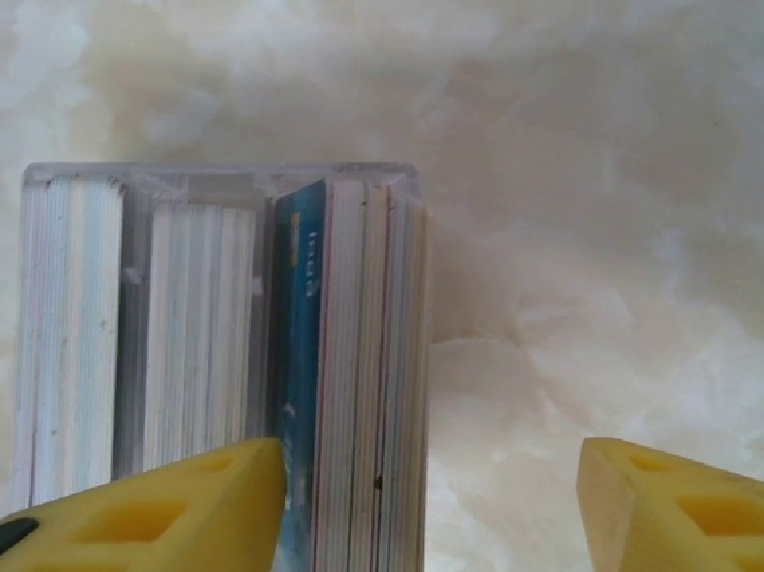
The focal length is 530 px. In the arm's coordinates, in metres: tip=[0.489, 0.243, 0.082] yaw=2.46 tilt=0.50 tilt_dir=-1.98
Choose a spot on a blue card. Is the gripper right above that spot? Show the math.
Blue card: pixel (299, 379)
Spot straight below the gripper: (462, 387)
Offset right in the image ~ -0.026 m
Offset up in the image ~ 0.014 m
Image right, in the arm's axes = (cos(yaw), sin(yaw)) = (cos(2.46), sin(2.46)) = (-0.777, 0.630)
Image up, in the arm's axes = (-sin(yaw), cos(yaw)) = (-0.630, -0.777)
Move = offset right * image right + offset up * image up = -0.026 * (-0.777, 0.630) + 0.014 * (-0.630, -0.777) = (0.011, -0.027) m
New position = tip + move = (0.489, 0.243) + (0.011, -0.027) = (0.500, 0.216) m
Length of the move = sqrt(0.011**2 + (-0.027)**2) = 0.029 m
Lined up (within 0.02 m)? 0.029 >= 0.02, so no
